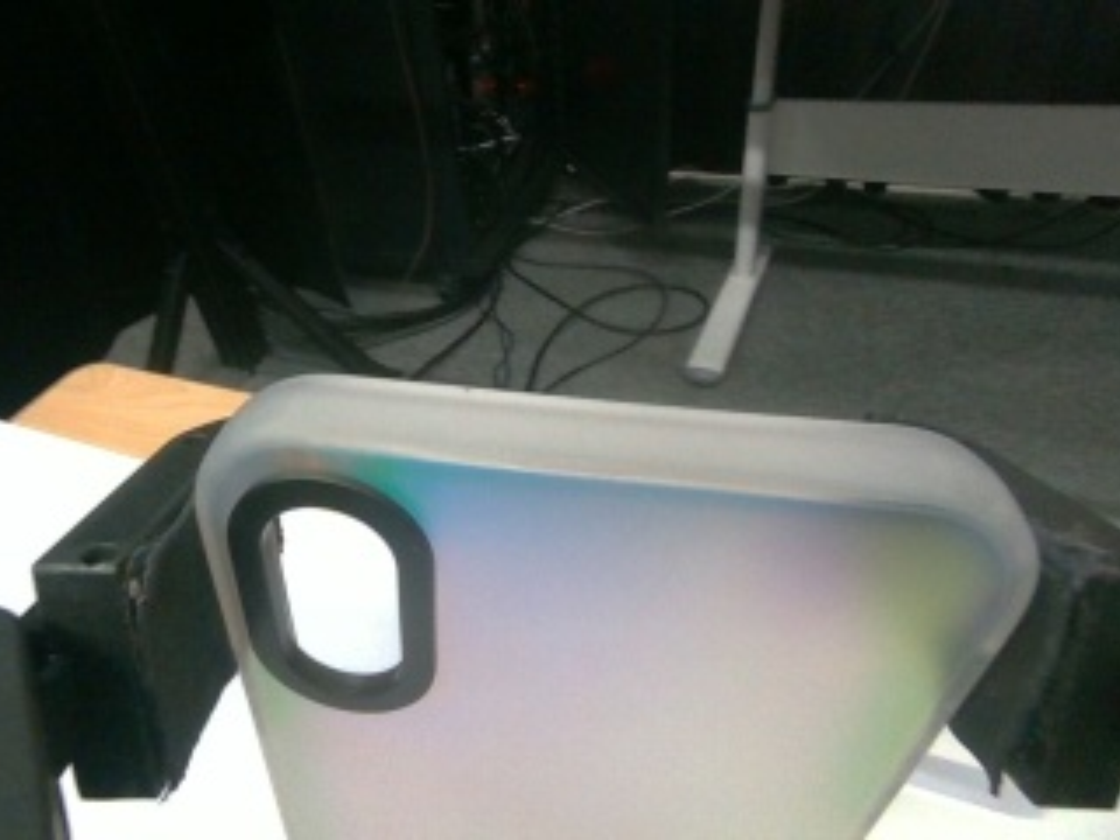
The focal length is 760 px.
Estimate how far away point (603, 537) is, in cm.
6.5
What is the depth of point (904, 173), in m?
1.40
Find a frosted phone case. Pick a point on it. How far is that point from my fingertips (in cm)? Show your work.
Where the fingertips would meet: at (541, 463), depth ≈ 11.2 cm
Frosted phone case: at (715, 593), depth ≈ 6.7 cm
Ahead = object depth - fingertip depth = 6.7 - 11.2 = -4.5 cm
Right of the fingertips ≈ 1.2 cm
Down from the fingertips ≈ 0.9 cm
Distance = sqrt(ahead^2 + right^2 + down^2) = sqrt((-4.5)^2 + 1.2^2 + 0.9^2) = 4.7 cm
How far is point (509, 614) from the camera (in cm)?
7.1
